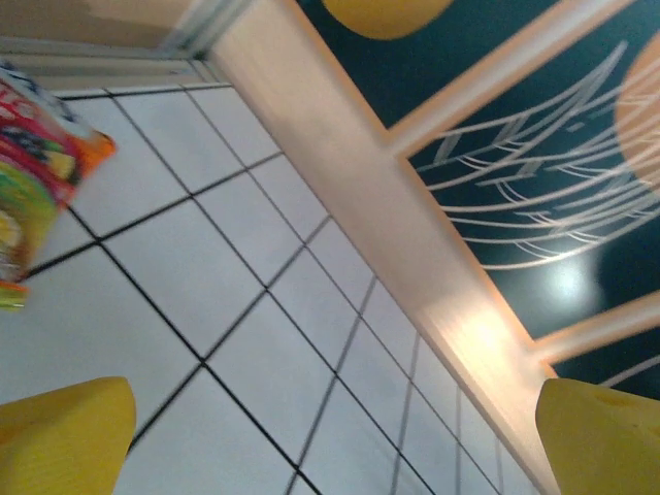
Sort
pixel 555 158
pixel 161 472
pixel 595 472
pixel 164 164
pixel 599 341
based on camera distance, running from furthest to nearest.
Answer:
pixel 599 341 → pixel 555 158 → pixel 164 164 → pixel 161 472 → pixel 595 472

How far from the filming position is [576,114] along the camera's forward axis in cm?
44.5

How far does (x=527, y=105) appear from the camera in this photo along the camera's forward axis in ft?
1.491

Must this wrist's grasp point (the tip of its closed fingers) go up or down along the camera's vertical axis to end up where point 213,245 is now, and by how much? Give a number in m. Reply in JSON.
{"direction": "up", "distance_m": 0.037}

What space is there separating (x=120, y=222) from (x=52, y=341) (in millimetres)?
93

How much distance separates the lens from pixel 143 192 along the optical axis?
11.67 inches

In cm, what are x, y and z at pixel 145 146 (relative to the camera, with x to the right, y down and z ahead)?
(-14.4, -8.2, 32.2)

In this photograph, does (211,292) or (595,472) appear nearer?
(595,472)

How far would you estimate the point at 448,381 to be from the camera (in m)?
0.548

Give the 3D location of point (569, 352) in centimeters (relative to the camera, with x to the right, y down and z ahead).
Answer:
(32.8, 13.9, 54.9)

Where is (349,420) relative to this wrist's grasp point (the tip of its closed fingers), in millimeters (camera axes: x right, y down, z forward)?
(16, 111, 253)

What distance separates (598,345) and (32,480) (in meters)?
0.628

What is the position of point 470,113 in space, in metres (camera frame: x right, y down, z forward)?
(0.166, -0.158, 0.473)

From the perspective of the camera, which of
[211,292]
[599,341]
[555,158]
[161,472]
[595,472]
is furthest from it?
[599,341]

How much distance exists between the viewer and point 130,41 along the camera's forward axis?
43.3cm

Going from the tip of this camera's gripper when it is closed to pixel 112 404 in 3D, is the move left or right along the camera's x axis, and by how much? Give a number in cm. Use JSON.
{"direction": "left", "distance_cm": 4.7}

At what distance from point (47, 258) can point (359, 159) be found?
0.381 m

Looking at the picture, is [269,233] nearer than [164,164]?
No

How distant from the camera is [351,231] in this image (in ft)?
1.801

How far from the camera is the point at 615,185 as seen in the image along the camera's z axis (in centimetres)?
46.2

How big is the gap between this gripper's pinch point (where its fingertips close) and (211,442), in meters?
0.179

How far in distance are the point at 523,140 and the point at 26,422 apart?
511 mm

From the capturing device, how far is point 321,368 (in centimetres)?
35.3

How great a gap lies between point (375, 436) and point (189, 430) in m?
0.192

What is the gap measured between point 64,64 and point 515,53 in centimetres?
42.9

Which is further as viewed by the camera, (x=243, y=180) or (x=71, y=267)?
(x=243, y=180)

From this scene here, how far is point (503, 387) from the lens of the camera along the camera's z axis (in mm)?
591
